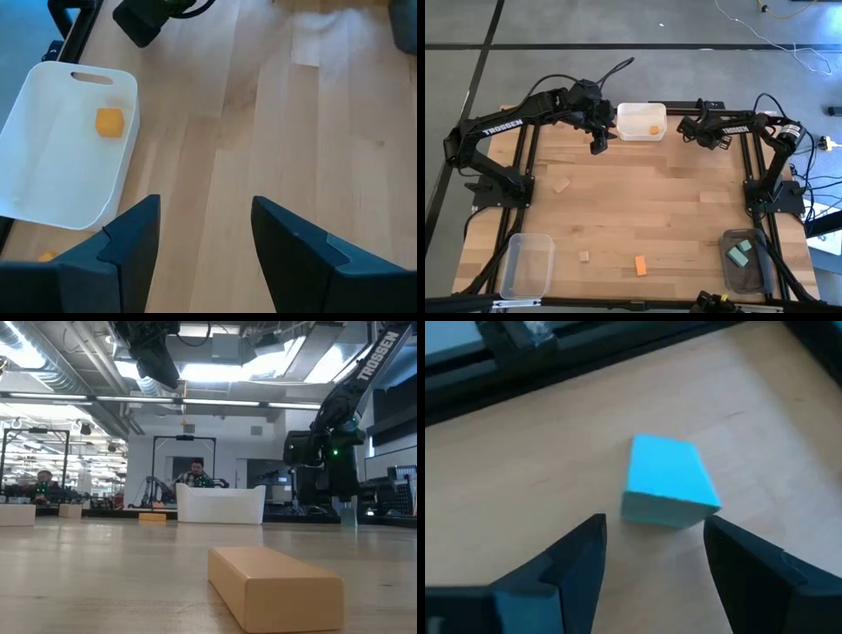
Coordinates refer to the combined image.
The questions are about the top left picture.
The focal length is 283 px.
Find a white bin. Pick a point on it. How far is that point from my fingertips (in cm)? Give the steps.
Where the fingertips would meet: at (207, 209), depth ≈ 11.0 cm
White bin: at (57, 149), depth ≈ 40.5 cm
Ahead = object depth - fingertip depth = 40.5 - 11.0 = 29.5 cm
Right of the fingertips ≈ -18.9 cm
Down from the fingertips ≈ -3.4 cm
Distance = √(ahead² + right² + down²) = √(29.5² + (-18.9)² + (-3.4)²) = 35.2 cm
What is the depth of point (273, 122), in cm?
41.9
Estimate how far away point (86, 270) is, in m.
0.044
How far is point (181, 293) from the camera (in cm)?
33.5
